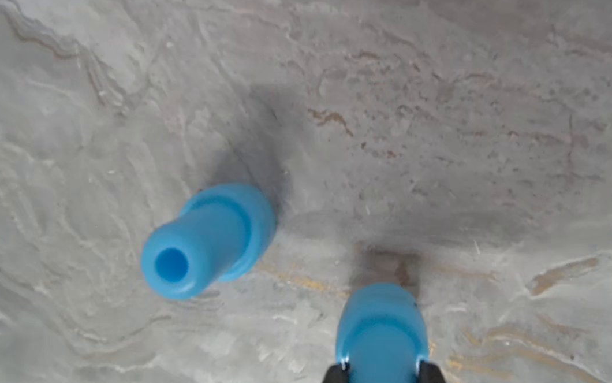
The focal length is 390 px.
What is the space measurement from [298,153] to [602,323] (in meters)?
0.11

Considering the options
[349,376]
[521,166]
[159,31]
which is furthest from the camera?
[159,31]

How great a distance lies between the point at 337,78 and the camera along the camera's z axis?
122 mm

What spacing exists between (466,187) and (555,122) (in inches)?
1.34

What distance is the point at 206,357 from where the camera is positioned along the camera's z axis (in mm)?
147

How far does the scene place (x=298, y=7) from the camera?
0.12m

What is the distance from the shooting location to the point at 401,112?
11.9 centimetres

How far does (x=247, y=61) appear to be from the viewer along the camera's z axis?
0.421 feet

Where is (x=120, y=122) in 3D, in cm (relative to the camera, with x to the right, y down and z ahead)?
(-5.8, -2.2, 14.1)

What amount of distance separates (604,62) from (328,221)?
0.325 ft

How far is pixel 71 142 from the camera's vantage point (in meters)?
0.15

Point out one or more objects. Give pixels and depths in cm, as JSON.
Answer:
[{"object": "blue stamp", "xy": [380, 331], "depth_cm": 9.9}]

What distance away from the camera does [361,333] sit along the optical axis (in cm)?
10.0

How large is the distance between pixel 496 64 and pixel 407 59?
2.8cm

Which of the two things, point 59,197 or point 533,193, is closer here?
point 533,193

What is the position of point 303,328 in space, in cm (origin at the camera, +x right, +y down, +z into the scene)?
(0.1, 4.3, 13.8)

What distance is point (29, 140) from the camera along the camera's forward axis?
0.493 feet

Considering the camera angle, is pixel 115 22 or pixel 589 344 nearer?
pixel 589 344
